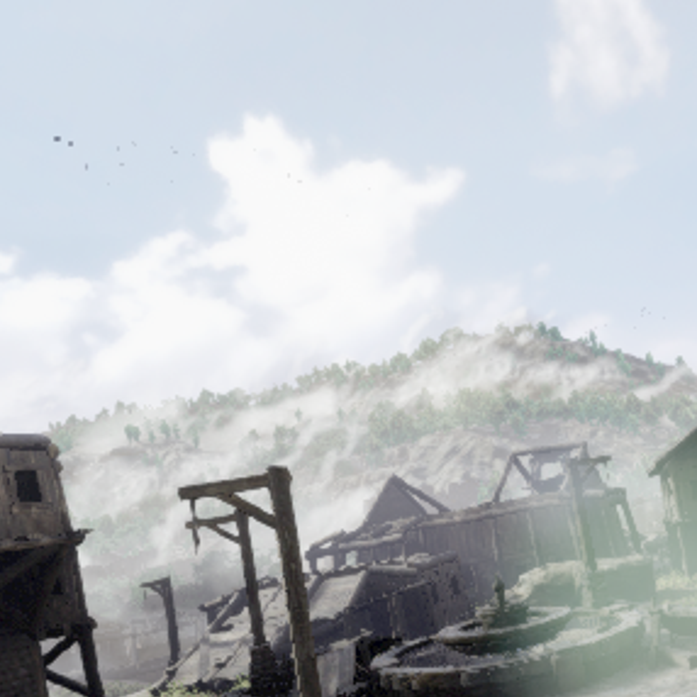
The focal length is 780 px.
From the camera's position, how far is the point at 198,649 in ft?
112

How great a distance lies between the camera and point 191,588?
79.4 m

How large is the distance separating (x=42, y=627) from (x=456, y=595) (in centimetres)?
1756

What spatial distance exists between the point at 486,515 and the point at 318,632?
15.2 m

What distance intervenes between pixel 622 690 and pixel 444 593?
885 inches

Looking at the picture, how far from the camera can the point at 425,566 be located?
1329 inches

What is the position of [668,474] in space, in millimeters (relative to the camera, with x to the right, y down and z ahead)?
(17070, 6813, 38527)

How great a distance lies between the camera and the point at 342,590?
33.5 meters

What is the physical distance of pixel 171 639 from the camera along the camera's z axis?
115ft

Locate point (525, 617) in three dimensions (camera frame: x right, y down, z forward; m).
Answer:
(4.02, 6.18, 16.67)

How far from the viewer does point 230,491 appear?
11677 mm

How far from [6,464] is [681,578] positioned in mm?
28133

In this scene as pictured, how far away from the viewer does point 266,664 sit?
66.4ft

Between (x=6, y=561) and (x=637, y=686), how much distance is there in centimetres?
1978

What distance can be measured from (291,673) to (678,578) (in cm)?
2164

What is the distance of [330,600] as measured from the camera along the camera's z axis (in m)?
33.2

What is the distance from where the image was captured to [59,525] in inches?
974

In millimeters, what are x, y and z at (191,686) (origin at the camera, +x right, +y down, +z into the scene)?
(-6015, 13680, 31535)
